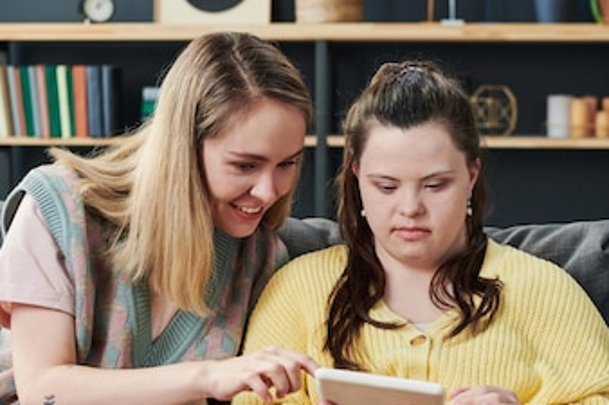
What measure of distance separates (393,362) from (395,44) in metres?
3.17

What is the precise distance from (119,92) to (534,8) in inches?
56.1

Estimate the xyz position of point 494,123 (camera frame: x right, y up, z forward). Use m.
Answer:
(0.63, 0.26, 5.06)

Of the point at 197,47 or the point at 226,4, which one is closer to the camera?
the point at 197,47

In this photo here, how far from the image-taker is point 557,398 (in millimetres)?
1899

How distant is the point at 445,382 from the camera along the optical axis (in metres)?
1.91

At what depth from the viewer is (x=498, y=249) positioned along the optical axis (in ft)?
6.74

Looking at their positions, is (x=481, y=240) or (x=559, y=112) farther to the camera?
(x=559, y=112)

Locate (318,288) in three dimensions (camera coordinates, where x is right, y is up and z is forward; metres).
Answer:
(0.02, -0.12, 2.01)

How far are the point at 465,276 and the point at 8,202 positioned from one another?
2.04 feet

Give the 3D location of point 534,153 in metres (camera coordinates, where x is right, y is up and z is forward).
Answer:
(0.78, 0.16, 5.16)

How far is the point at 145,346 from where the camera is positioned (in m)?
1.95

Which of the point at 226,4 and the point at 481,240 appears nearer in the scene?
the point at 481,240

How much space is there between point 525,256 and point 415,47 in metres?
3.04

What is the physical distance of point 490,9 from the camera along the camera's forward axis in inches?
202

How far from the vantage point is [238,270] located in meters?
2.07

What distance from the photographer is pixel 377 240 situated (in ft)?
6.70

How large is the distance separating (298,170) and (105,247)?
0.91ft

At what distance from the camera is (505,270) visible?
2.01 m

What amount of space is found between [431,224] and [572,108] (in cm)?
305

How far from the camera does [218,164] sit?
1927mm
